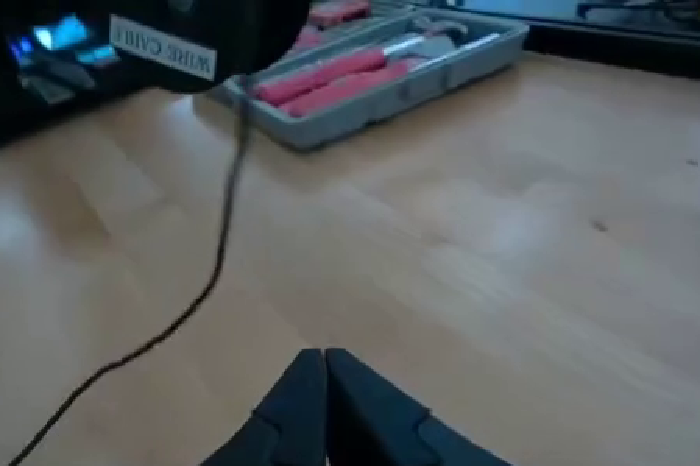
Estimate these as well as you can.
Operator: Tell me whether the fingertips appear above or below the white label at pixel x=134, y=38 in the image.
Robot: In the image, the fingertips are below the white label at pixel x=134, y=38.
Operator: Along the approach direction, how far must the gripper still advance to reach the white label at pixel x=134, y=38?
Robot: About 8.3 cm.
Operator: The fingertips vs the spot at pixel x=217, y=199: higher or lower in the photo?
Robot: In the photo, the fingertips appear lower than the spot at pixel x=217, y=199.
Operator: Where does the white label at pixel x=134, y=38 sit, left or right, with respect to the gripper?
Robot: I'm going with left.
